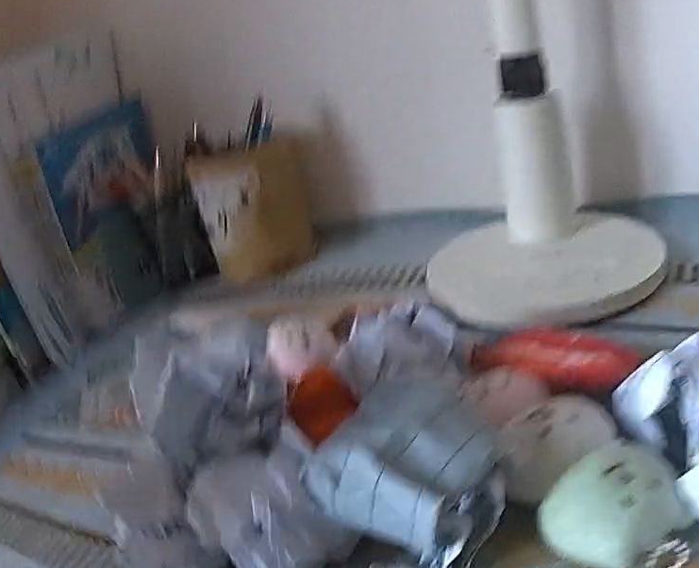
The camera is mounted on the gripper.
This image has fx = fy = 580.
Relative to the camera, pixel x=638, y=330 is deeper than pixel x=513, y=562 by 10.6 centimeters.
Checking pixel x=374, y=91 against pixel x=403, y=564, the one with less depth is pixel x=403, y=564.
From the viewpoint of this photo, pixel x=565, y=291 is 31.4 centimeters away.
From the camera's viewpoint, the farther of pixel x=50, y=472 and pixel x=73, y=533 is pixel x=50, y=472.
